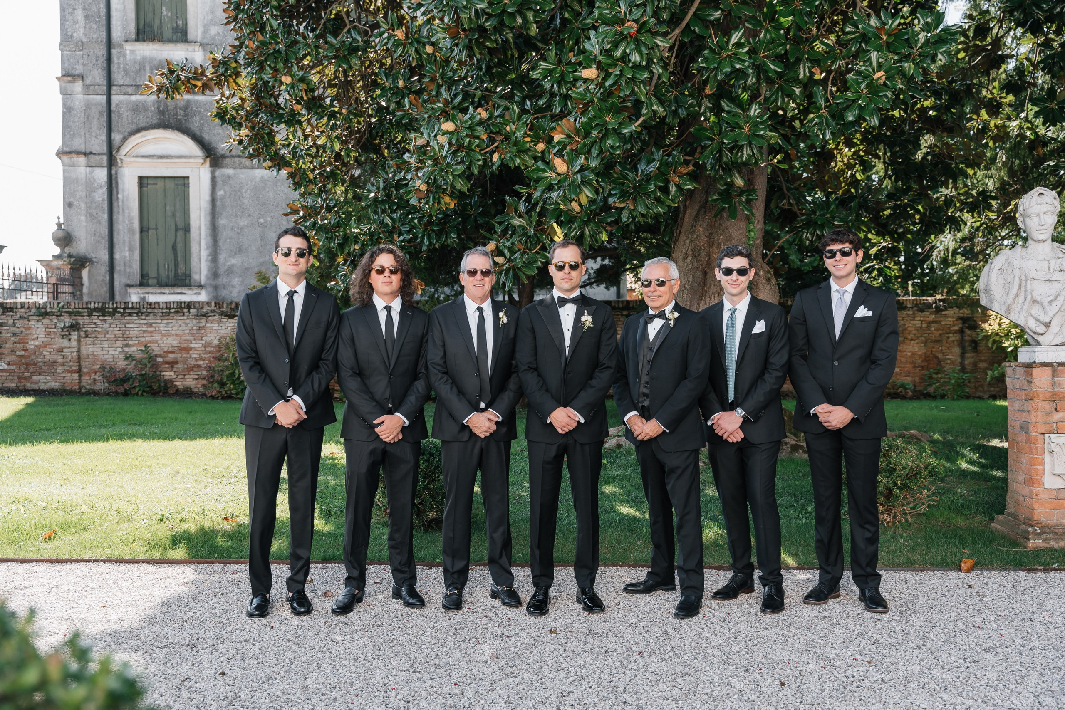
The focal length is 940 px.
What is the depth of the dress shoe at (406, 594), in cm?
476.2
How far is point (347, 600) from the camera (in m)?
4.614
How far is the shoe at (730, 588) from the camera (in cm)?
487.9
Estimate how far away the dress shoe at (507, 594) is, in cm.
479.6
